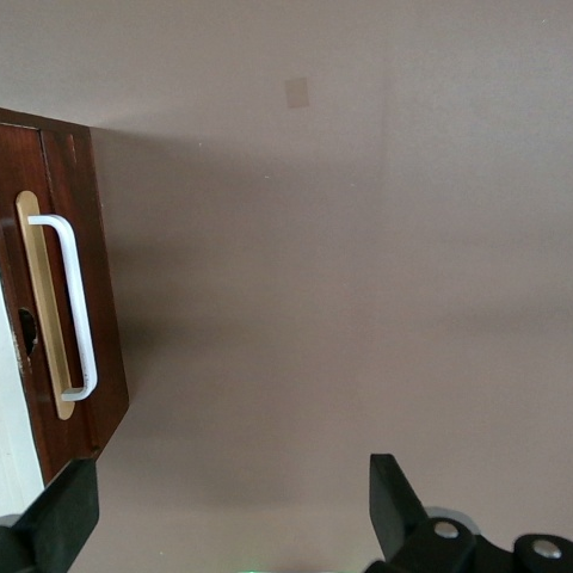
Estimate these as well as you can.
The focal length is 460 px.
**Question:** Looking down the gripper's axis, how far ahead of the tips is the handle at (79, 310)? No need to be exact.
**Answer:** 24 cm

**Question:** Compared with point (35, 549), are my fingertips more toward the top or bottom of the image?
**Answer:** Top

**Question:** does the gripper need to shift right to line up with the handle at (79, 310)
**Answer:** No

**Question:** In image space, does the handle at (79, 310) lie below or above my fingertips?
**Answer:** Above

